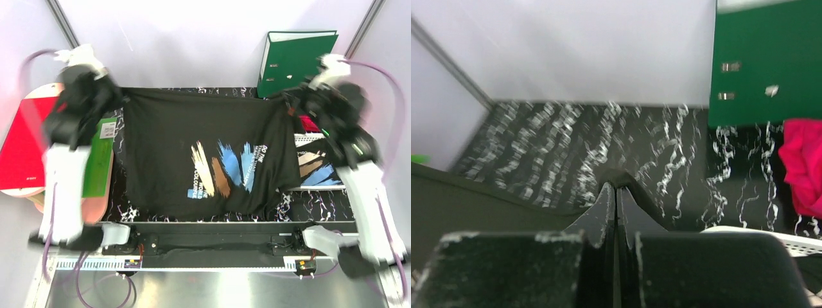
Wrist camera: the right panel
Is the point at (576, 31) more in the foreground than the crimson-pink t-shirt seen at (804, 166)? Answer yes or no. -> No.
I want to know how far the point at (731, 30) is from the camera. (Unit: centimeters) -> 43.8 cm.
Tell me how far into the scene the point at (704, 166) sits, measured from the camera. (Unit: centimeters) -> 61.2 cm.
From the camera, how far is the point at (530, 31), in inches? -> 25.4 in.
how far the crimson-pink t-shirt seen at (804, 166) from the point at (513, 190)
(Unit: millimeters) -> 710 mm.
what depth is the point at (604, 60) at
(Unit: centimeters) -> 66.9 cm.
